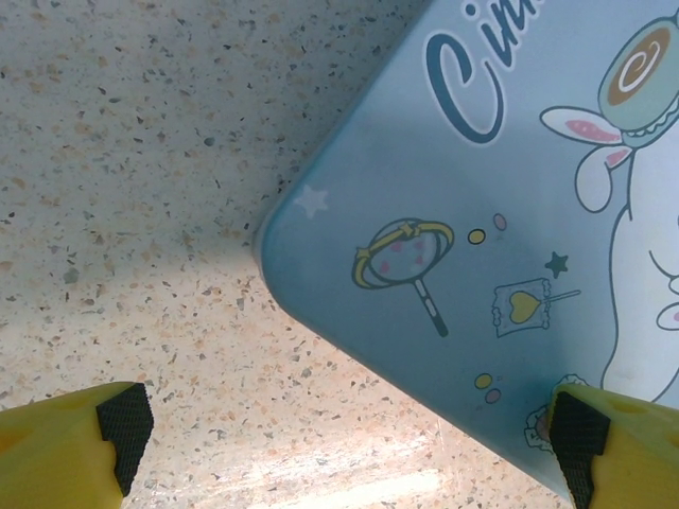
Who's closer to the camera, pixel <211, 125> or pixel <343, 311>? pixel <343, 311>
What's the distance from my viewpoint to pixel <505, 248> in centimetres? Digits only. 9.1
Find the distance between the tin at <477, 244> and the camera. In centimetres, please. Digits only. 8.9
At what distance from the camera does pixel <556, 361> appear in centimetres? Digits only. 9.7
